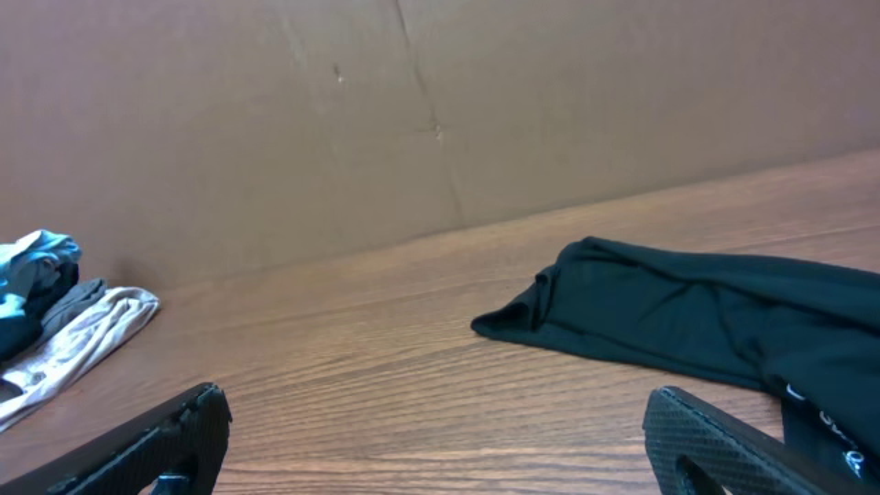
* **the black garment at (756, 322) left/right of gripper:** Right.
* **remaining fingertip advance to the black garment at (756, 322):** 186 millimeters.
